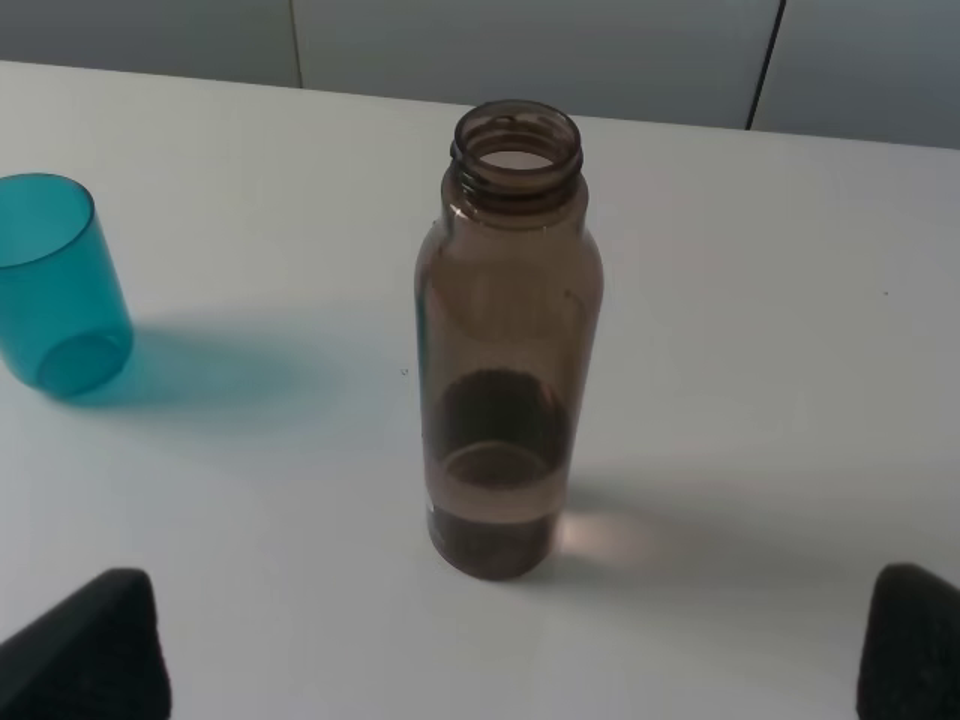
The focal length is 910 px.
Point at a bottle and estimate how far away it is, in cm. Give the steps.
Pixel: (509, 345)
Edge pixels: (417, 340), (593, 340)
Span in pixels = 593 - 417 = 176 px
Real span: about 6.1 cm
Distance from the camera = focal length * real span / span in pixels = 910 * 6.1 / 176 = 31.5 cm
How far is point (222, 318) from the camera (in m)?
0.50
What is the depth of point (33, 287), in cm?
41.4
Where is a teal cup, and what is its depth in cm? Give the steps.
Pixel: (53, 287)
Edge pixels: (66, 179), (66, 398)
Span in pixels = 398 - 179 = 219 px
Real span: about 10.8 cm
Distance from the camera = focal length * real span / span in pixels = 910 * 10.8 / 219 = 44.9 cm
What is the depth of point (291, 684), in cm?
37.4
